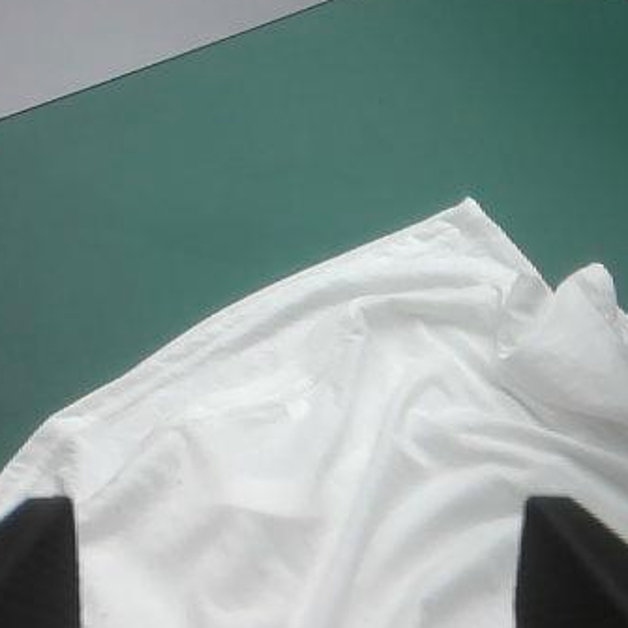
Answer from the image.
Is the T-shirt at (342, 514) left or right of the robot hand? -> Right
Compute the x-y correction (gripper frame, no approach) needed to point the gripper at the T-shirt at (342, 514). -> 2.9cm to the right / 23.1cm down
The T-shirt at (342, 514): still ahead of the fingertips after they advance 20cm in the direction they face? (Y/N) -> Y
